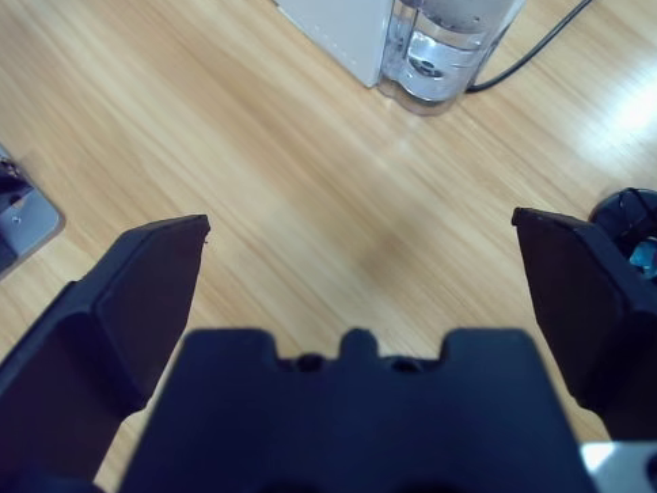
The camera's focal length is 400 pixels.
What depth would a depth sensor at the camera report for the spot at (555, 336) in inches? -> ~3.7 inches
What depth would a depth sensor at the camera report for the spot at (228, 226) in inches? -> ~13.5 inches
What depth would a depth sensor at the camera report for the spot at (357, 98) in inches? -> ~14.7 inches
